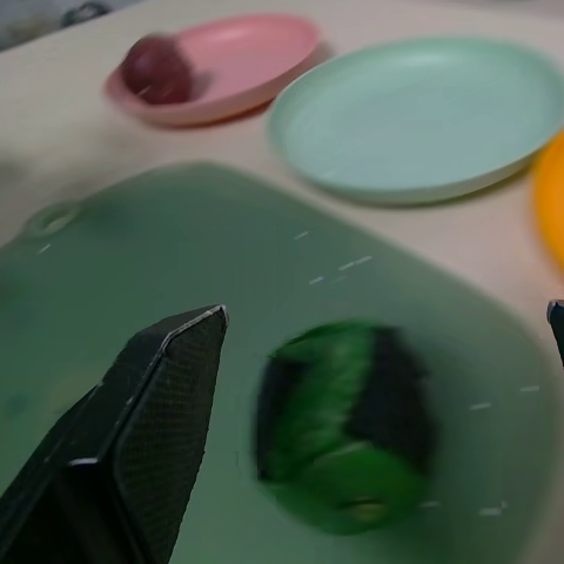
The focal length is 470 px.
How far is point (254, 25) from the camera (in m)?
0.458
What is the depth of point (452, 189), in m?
0.246
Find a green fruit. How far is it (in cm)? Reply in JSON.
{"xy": [346, 424], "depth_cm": 11.9}
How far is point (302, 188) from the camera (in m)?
0.286
